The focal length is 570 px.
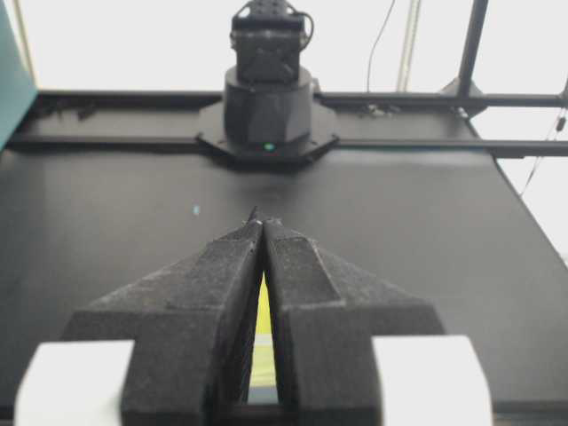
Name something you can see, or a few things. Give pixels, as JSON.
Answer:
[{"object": "towel", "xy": [263, 311]}]

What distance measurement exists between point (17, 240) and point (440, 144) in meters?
0.61

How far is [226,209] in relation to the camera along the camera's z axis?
718mm

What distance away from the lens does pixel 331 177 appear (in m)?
0.79

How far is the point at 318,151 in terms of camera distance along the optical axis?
0.83 meters

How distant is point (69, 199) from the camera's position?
733 mm

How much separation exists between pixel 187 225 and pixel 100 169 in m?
0.20

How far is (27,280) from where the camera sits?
1.928 ft

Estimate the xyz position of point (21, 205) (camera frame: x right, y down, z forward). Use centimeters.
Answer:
(-32.1, -0.5, 71.8)

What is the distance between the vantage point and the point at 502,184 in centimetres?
78.3

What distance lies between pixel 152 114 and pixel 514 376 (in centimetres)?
73.9

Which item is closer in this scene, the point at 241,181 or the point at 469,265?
the point at 469,265

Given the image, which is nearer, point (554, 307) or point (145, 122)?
point (554, 307)

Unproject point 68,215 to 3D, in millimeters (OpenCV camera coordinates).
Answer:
(-254, 7, 700)

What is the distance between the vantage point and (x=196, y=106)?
1.04 metres

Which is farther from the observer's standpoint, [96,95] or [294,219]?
[96,95]

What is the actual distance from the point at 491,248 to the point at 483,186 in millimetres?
152

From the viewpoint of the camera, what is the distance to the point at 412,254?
639mm
